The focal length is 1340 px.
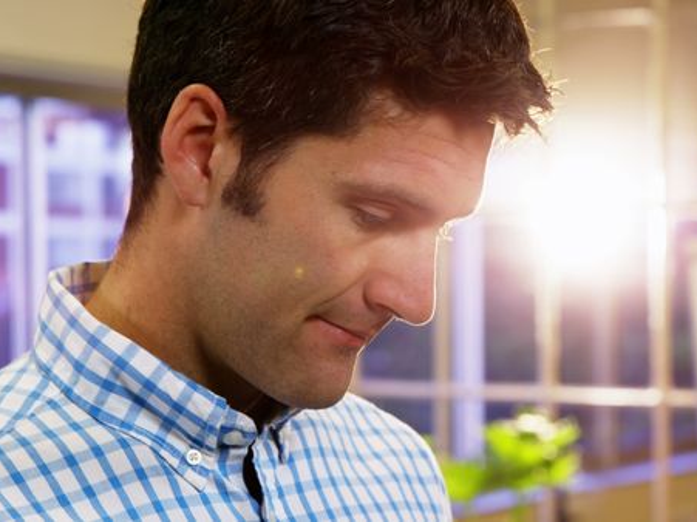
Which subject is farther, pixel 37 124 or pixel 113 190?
pixel 113 190

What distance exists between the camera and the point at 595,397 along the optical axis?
403 cm

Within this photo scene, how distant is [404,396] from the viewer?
175 inches

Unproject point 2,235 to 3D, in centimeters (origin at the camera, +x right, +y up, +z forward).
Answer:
(-128, 9, 493)

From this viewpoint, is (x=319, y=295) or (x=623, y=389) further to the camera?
(x=623, y=389)

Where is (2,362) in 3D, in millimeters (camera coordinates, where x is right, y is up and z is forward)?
(-1317, -385, 5086)

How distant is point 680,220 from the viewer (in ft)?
12.6

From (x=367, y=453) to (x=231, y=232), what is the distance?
279 millimetres

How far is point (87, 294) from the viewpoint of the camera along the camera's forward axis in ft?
3.30

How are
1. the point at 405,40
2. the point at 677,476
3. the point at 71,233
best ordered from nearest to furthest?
the point at 405,40
the point at 677,476
the point at 71,233

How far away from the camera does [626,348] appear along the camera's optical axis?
3.94 meters

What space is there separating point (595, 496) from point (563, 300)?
2.05 ft

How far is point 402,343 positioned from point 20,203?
1.36 meters

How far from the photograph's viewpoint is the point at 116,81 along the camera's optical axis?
12.2ft

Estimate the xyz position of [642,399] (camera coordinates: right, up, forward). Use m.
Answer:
(0.86, -0.40, 3.91)

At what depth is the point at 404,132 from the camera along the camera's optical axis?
0.90m

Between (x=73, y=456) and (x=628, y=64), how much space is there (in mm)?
3260

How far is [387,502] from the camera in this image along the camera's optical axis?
3.45 ft

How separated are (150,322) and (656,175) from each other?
3.11 m

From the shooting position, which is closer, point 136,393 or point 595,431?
point 136,393

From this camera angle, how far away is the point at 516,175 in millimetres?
4166

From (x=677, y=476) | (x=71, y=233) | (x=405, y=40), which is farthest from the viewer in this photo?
(x=71, y=233)

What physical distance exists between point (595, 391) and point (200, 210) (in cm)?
325
